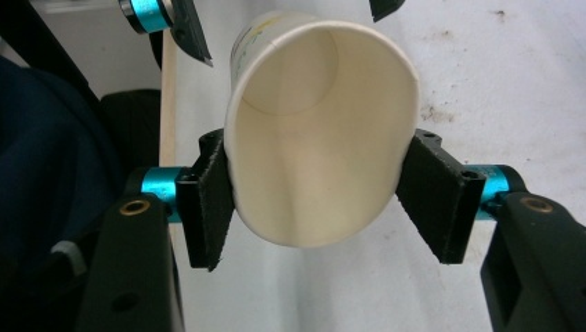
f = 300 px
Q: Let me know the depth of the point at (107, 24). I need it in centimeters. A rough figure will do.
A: Around 121 centimeters.
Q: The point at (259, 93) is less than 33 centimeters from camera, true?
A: yes
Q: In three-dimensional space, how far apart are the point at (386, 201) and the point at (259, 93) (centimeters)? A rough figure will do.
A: The distance is about 8 centimeters.
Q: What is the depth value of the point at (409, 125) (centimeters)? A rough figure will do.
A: I'd estimate 10 centimeters.
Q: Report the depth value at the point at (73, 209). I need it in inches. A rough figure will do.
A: Close to 9 inches.
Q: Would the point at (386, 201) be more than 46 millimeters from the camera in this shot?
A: yes
